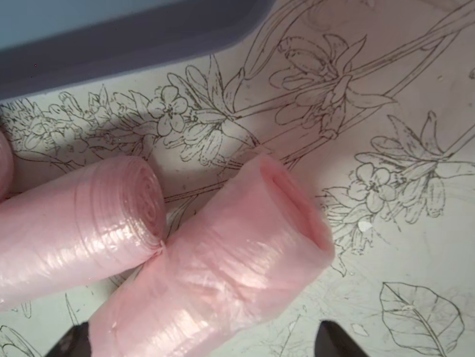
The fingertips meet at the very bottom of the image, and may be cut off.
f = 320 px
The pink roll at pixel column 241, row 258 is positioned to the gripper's right.
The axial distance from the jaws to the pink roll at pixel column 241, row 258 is 3.1 cm.
